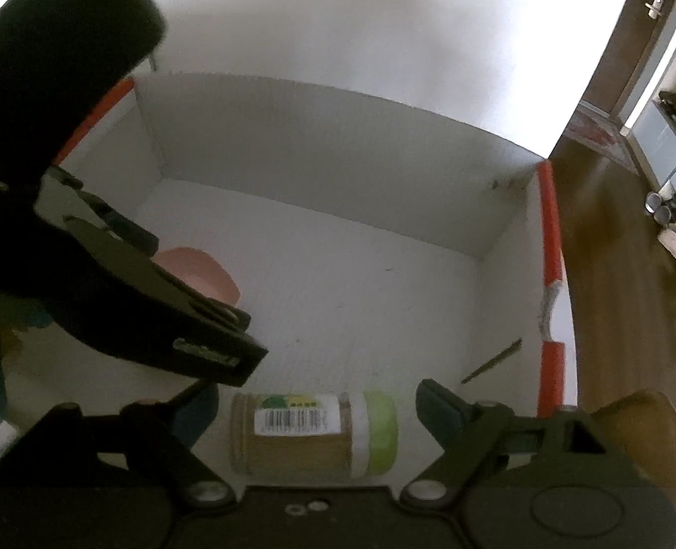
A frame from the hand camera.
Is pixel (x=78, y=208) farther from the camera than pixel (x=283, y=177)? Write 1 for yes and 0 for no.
0

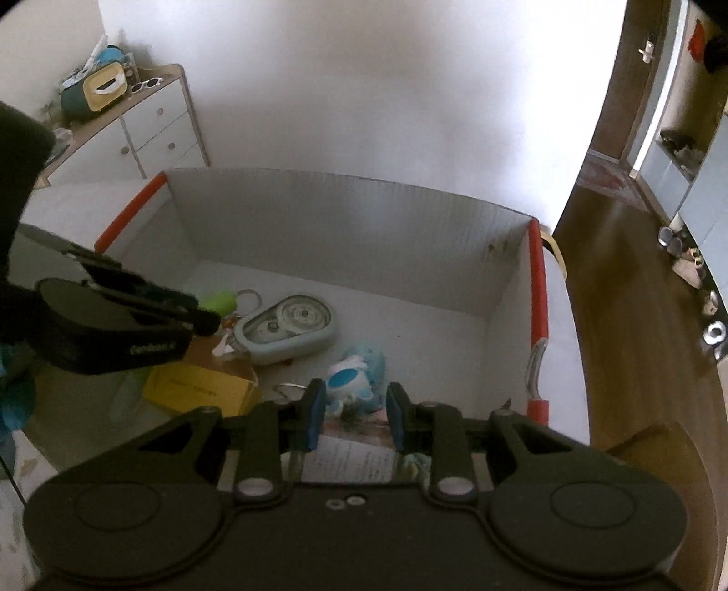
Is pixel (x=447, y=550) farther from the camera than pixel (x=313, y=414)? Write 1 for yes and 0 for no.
0

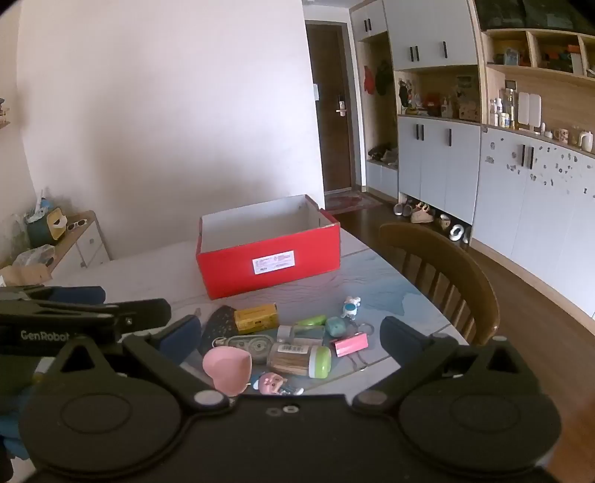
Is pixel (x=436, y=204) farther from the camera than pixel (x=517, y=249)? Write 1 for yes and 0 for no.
1

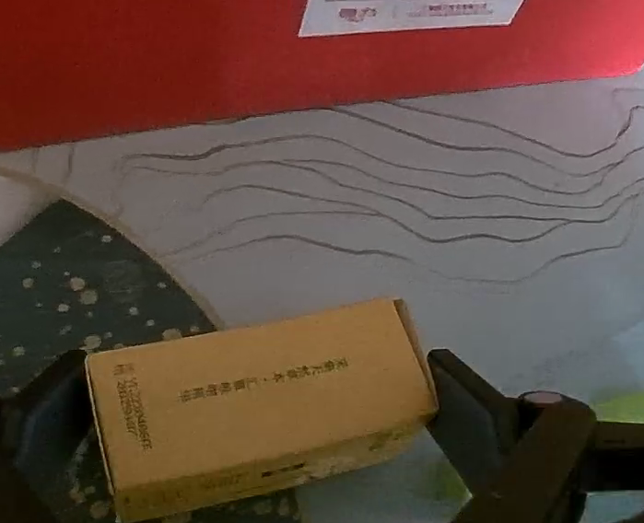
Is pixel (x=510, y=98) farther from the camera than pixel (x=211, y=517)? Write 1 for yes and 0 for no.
1

